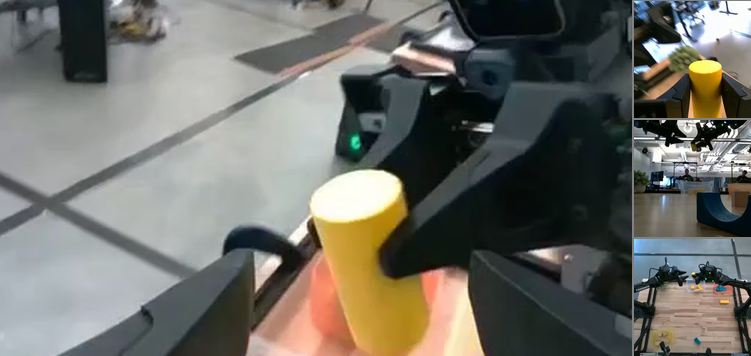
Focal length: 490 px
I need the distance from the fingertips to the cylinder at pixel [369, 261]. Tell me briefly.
Roughly 4.7 cm.
